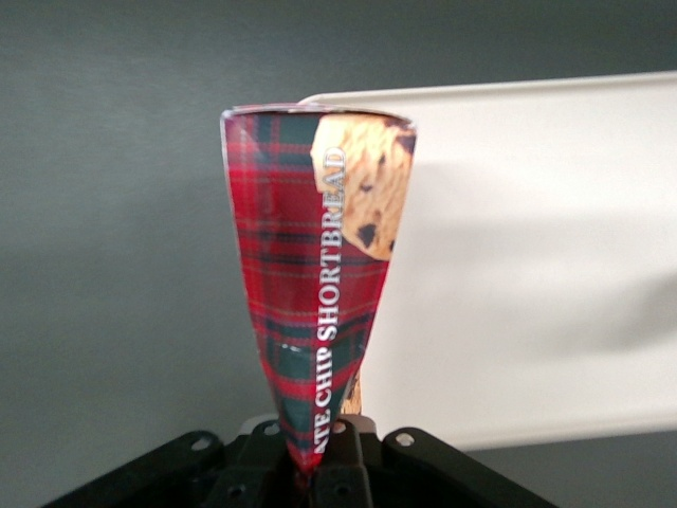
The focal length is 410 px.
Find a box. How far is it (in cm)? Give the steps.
Position in the image: (317, 275)
Edges: (293, 460), (319, 108)
Apparent size = √((319 − 293)² + (460 − 108)²) = 353 px
Real size ≈ 8.6 cm
Depth = focal length × real size / apparent size = 410 × 8.6 / 353 = 10.0 cm
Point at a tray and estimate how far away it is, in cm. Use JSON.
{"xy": [529, 264], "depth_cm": 30.7}
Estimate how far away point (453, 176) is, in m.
0.289
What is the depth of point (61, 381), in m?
0.303
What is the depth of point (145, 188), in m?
0.279
